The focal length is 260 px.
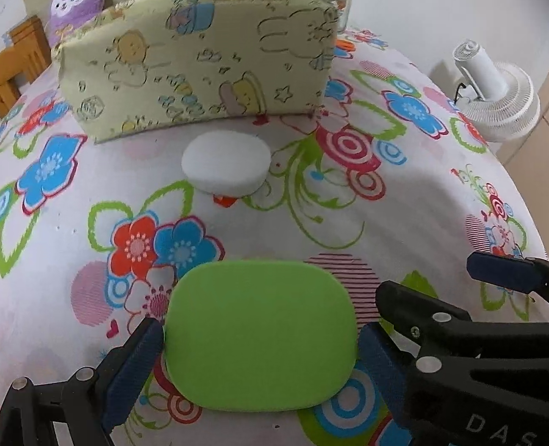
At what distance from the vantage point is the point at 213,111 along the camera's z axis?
18.2 cm

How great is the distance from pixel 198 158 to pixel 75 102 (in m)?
0.112

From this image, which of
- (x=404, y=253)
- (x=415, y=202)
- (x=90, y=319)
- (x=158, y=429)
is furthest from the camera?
(x=415, y=202)

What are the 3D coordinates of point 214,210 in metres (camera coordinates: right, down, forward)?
(-0.035, -0.008, 0.150)

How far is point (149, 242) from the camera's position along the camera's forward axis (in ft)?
0.446

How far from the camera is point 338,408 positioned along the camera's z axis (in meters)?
0.099

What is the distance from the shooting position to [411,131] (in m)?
0.217

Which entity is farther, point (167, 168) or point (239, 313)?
point (167, 168)

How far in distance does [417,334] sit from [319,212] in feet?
0.306

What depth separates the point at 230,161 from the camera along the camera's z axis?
15.0 cm

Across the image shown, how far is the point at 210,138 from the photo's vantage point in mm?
159

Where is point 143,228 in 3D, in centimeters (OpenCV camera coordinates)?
(-7.7, 0.2, 14.0)

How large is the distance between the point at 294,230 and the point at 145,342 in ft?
0.321

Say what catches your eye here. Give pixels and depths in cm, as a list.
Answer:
- flowered tablecloth [45,291]: 11.1 cm
- white puck [225,164]: 14.9 cm
- yellow fabric bin [197,67]: 14.5 cm

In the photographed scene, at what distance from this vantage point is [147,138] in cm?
18.1

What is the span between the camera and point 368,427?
94 millimetres

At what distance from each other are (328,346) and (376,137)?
6.81 inches

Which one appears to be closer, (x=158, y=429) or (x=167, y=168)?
(x=158, y=429)
